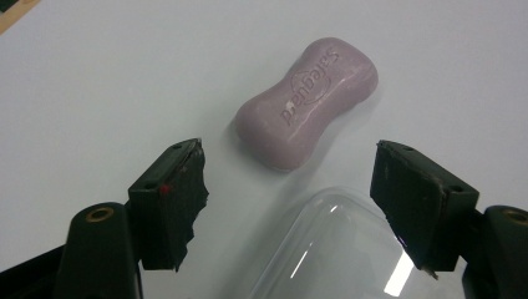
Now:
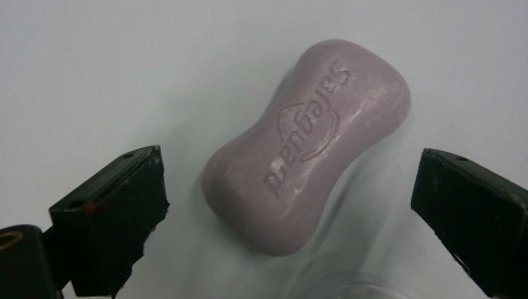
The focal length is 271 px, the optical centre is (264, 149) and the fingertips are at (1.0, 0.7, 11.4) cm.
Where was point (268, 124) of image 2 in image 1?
[285, 82]
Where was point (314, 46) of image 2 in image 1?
[317, 40]
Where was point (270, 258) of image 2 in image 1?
[281, 176]
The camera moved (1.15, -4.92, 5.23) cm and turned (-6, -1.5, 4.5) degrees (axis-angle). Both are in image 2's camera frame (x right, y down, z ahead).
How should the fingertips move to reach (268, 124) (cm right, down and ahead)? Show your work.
In image 1: (285, 82)
Lens distortion: small
With the camera's turn undone = (285, 82) rotated by (6, 1.5, -4.5) degrees = (286, 49)
Parallax in y = 49 - 124 = -75 px
Pixels from centre = 49 - 149 = -100 px
Depth = (focal length * move down - pixels from centre * move ahead) / parallax = (271 * (-4.92) - (-100) * 5.23) / (-75) = (-1333.32 - (-523)) / (-75) = -810.32 / (-75) = 10.8 cm
Right of the camera = (x - centre x) * depth / focal length = (268 - 264) * 10.8 / 271 = 0.2 cm
Down from the camera = (y - centre y) * depth / focal length = (124 - 149) * 10.8 / 271 = -1.0 cm
From the fingertips = (right, down, depth) - fingertips = (0.2, -1.0, 10.8) - (1.0, 0.7, 11.4) = (-0.8, -1.7, -0.6) cm
Between the fingers? no
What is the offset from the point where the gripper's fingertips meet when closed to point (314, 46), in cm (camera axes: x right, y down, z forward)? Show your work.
In image 1: (317, 40)
Lens distortion: small
With the camera's turn undone = (317, 40) rotated by (6, 1.5, -4.5) degrees = (317, 0)
Parallax in y = 0 - 46 = -46 px
Pixels from centre = 0 - 149 = -149 px
Depth = (focal length * move down - pixels from centre * move ahead) / parallax = (271 * (-4.92) - (-149) * 5.23) / (-46) = (-1333.32 - (-779.27)) / (-46) = -554.05 / (-46) = 12.0 cm
Right of the camera = (x - centre x) * depth / focal length = (314 - 264) * 12.0 / 271 = 2.2 cm
Down from the camera = (y - centre y) * depth / focal length = (46 - 149) * 12.0 / 271 = -4.6 cm
From the fingertips = (right, down, depth) - fingertips = (2.2, -4.6, 12.0) - (1.0, 0.7, 11.4) = (1.2, -5.3, 0.6) cm
Between the fingers? no
